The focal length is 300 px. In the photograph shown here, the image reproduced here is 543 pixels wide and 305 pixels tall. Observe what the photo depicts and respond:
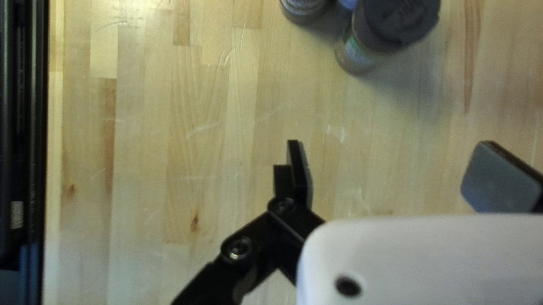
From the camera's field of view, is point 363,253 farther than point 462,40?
No

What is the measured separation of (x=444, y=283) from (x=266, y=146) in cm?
23.0

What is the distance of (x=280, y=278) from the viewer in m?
0.30

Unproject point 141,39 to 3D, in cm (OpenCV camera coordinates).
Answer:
(-12.1, -10.6, 29.0)

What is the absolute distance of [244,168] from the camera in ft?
0.97

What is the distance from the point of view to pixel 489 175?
0.456ft

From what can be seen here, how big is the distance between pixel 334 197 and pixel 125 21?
0.877 feet

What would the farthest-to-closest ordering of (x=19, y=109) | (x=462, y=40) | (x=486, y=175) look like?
(x=19, y=109) → (x=462, y=40) → (x=486, y=175)

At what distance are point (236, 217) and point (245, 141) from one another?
0.254 ft

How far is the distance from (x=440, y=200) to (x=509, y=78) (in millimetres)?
127

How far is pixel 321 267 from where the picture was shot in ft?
0.26

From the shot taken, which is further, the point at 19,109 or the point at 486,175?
the point at 19,109

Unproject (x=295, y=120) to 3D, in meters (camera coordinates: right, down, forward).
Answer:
(0.029, -0.027, 0.287)

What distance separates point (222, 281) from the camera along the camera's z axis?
0.09 meters

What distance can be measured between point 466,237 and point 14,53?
0.38 m

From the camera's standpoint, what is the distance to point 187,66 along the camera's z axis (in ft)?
0.95

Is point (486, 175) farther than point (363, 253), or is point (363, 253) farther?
point (486, 175)

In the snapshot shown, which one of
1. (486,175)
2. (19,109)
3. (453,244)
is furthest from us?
(19,109)

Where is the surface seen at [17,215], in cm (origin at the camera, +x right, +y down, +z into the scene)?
(-25.9, 7.1, 31.0)

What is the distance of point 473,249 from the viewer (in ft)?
0.25

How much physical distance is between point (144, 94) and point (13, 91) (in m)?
0.13

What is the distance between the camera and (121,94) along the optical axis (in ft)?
0.97

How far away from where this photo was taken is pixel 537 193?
0.12 metres
